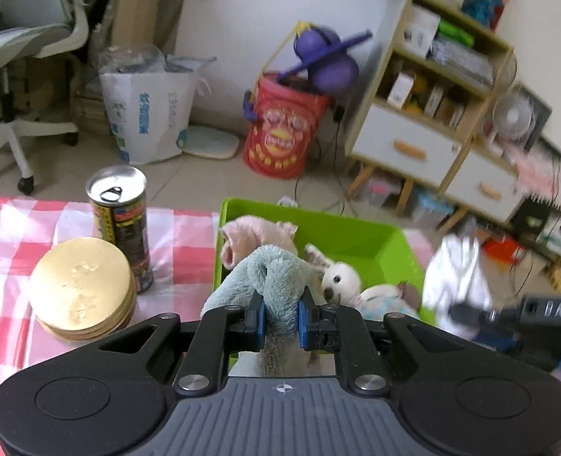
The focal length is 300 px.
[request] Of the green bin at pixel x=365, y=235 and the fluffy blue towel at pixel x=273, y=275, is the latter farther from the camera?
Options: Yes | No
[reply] No
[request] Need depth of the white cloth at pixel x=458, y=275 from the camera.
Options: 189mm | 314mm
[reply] 189mm
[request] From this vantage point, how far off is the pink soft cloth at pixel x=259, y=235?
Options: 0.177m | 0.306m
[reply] 0.306m
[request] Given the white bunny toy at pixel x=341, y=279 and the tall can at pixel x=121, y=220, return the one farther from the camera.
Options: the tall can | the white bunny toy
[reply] the white bunny toy
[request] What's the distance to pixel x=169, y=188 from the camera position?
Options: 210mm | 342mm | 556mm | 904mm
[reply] 904mm
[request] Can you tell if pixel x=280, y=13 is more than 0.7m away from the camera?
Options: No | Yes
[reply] Yes
